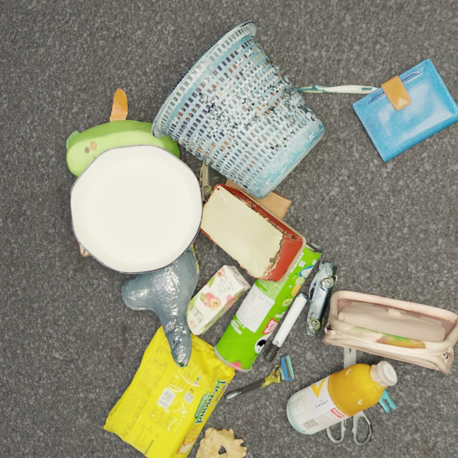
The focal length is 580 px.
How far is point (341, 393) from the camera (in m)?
0.852
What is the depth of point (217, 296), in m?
0.966
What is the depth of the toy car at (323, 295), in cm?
92.3
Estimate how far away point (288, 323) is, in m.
0.953
